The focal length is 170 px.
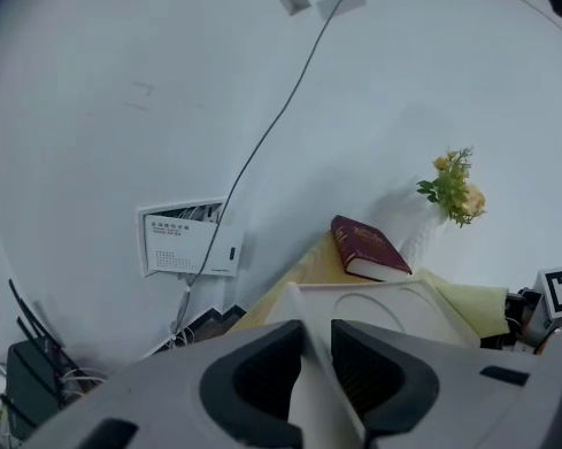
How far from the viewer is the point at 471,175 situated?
0.33 m

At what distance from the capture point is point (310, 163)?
1.906 ft

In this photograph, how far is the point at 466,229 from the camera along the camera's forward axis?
0.36 metres

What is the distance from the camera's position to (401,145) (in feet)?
1.40

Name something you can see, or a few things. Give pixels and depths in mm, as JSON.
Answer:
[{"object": "book", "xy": [369, 248], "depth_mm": 350}]

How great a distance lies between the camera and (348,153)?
1.683 ft

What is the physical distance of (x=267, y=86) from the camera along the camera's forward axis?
555mm

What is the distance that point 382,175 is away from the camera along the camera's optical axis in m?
0.47

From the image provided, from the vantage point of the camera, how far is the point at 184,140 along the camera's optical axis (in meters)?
0.44

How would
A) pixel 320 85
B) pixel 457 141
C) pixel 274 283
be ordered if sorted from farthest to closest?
1. pixel 274 283
2. pixel 320 85
3. pixel 457 141

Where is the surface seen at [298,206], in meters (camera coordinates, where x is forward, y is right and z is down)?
(0.636, 0.062, -0.068)

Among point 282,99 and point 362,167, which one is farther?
point 282,99

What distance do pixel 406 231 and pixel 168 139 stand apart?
0.73m

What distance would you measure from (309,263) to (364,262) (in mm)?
110

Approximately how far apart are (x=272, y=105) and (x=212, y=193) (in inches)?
15.10

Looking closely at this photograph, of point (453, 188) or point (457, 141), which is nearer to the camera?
point (453, 188)

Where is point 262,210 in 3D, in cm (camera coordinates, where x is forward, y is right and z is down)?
(71.5, -7.5, -5.6)

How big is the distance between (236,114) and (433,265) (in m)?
0.83
